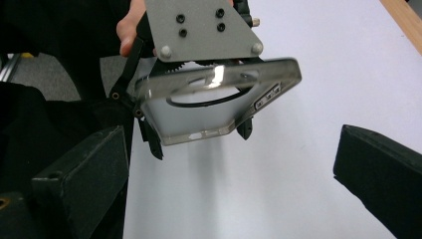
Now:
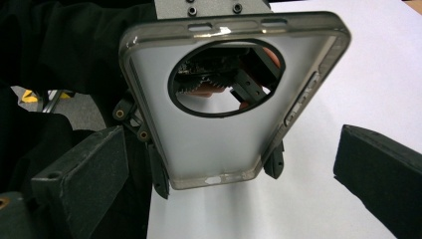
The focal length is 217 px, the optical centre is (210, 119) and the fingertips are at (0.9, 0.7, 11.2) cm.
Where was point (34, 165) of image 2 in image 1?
[14, 142]
